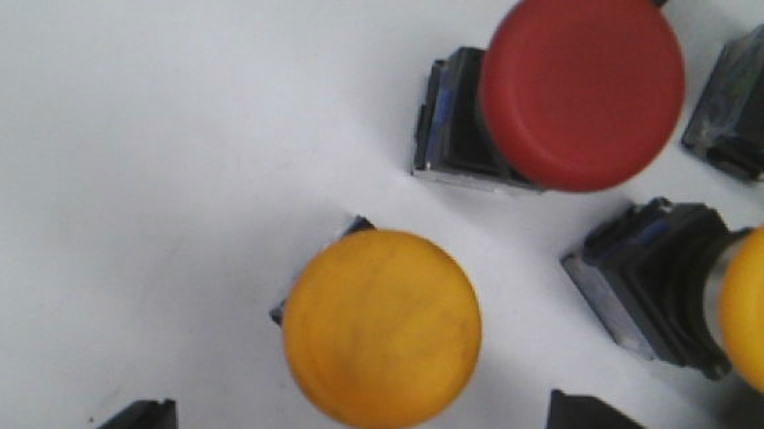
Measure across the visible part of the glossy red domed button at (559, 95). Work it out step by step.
Physical span ≈ 3.7 cm
Edges: (479, 95), (682, 95)
Apparent span = 682 - 479 = 203 px
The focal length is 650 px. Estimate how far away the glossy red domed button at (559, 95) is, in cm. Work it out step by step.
Depth = focal length × physical span / apparent span = 650 × 3.7 / 203 = 11.8 cm
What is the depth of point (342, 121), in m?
0.188
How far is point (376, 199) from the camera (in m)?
0.191
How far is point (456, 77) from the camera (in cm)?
15.6
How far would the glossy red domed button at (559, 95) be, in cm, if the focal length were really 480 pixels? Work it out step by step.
Depth = focal length × physical span / apparent span = 480 × 3.7 / 203 = 8.7 cm
